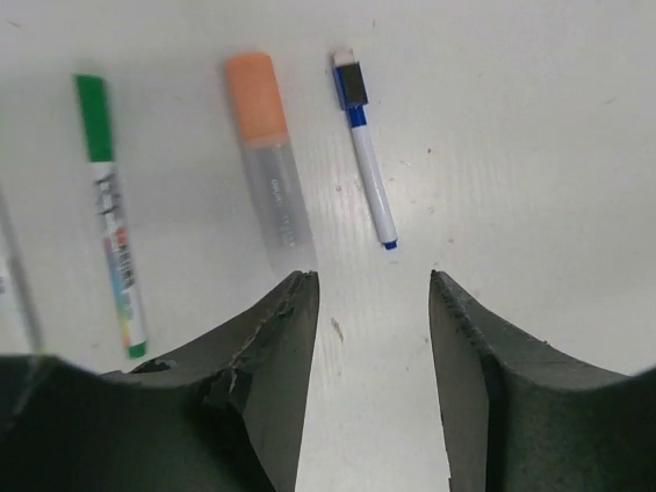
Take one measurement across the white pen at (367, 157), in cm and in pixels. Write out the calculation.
Real size ≈ 11.3 cm
Edge pixels: (341, 49), (389, 248)
Size in the image = √((389 − 341)² + (248 − 49)²) = 205 px
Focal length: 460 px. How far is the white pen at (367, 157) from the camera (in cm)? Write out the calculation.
Distance = focal length × real size / size in the image = 460 × 11.3 / 205 = 25.4 cm
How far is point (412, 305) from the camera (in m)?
0.276
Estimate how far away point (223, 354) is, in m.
0.080
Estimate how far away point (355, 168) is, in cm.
25.8
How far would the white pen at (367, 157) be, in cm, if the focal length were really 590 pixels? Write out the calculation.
Distance = focal length × real size / size in the image = 590 × 11.3 / 205 = 32.5 cm
